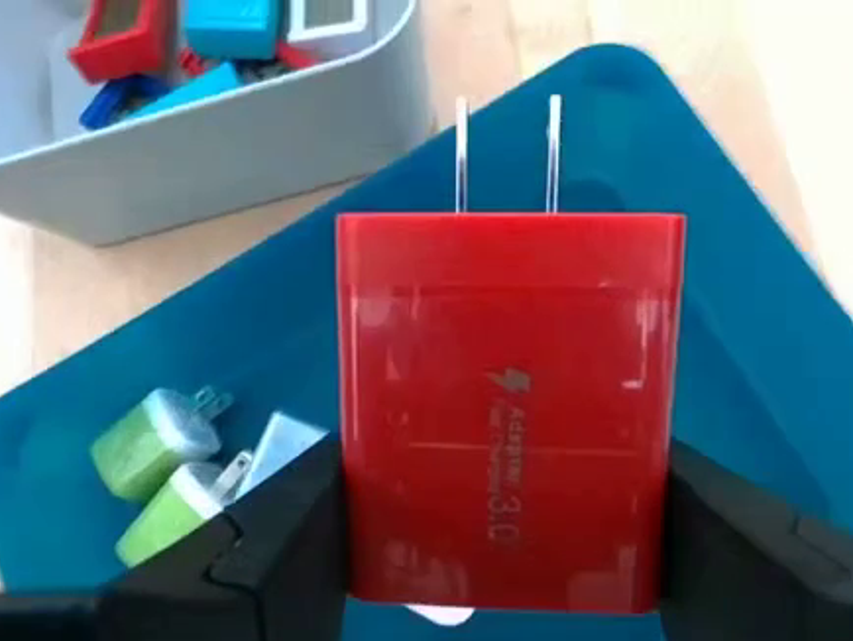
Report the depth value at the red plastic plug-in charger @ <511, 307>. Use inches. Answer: ~3.1 in
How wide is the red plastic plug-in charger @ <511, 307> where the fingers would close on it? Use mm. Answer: ~42 mm
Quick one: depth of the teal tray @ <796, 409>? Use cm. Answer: ~22.0 cm
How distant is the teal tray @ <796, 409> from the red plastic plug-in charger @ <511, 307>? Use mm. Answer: ~183 mm
